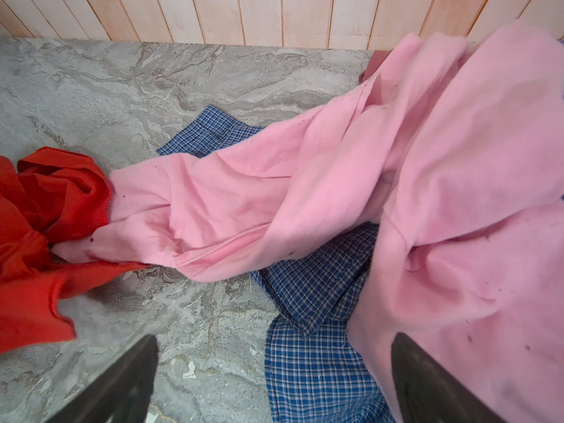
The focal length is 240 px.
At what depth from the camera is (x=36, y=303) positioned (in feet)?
0.557

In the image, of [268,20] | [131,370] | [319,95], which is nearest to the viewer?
[131,370]

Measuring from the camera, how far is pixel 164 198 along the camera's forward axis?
0.897 feet

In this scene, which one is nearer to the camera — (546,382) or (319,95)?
(546,382)

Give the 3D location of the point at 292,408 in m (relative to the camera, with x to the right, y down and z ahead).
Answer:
(0.008, 0.133, 0.177)

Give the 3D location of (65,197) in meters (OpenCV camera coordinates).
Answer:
(-0.221, -0.014, 0.244)

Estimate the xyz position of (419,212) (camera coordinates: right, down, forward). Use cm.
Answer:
(6.7, 0.0, 12.0)

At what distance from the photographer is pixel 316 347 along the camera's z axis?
185mm

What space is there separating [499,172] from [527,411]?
0.105m

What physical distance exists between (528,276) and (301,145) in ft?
0.568

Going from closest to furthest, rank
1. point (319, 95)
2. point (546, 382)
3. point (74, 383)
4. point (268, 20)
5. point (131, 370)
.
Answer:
point (131, 370)
point (546, 382)
point (74, 383)
point (319, 95)
point (268, 20)

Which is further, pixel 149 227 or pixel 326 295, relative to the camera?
pixel 149 227

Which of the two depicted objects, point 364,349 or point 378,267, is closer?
point 378,267

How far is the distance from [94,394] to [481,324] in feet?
0.564

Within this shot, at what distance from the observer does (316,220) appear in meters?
0.150

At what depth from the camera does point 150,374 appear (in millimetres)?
86

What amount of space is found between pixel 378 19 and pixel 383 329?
1.330 ft

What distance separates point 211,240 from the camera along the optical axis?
0.820 ft

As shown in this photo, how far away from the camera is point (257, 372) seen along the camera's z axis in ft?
0.723

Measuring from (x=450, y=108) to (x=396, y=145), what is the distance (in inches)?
1.36

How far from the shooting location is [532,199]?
0.110 m

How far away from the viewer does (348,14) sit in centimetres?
36.0

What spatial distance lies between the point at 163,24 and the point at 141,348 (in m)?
0.525
